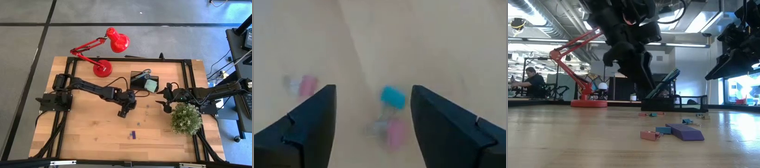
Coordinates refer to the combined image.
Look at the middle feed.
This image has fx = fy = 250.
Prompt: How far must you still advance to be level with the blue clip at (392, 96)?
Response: ~4.3 cm

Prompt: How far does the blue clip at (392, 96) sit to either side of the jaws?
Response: right by 1.6 cm

